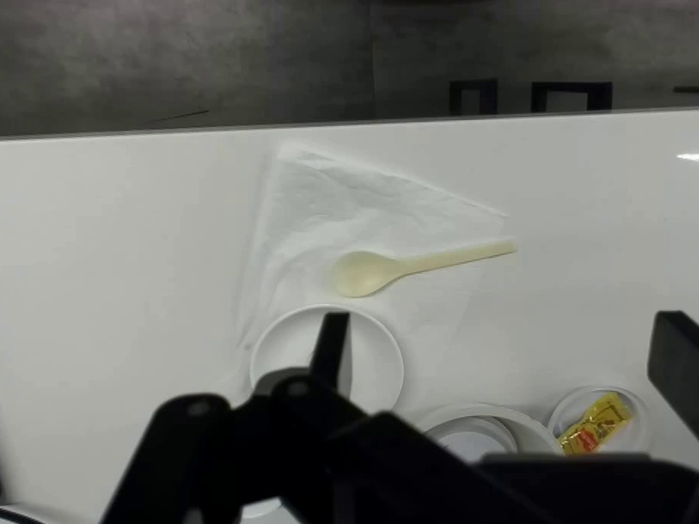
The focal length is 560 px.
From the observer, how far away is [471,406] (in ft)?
1.482

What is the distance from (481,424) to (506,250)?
146 millimetres

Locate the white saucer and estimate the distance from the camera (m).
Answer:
(379, 357), 0.450 m

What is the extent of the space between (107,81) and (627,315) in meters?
1.058

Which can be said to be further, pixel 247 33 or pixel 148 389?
pixel 247 33

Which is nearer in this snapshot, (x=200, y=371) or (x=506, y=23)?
(x=200, y=371)

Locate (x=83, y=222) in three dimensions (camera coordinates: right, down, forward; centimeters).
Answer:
(-19.2, -2.9, 42.6)

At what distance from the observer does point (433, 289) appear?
0.437m

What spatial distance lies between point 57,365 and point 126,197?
15.2cm

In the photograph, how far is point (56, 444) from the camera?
1.600 feet

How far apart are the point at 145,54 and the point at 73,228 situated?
807 millimetres

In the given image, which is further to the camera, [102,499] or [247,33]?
[247,33]

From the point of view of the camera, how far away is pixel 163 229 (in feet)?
1.397

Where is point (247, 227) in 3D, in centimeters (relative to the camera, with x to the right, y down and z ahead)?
(-7.5, -2.6, 42.4)

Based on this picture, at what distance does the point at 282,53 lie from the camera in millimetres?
1104

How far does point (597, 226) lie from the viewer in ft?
1.378

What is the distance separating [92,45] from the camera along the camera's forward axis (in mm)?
1114

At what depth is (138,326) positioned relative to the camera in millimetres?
451
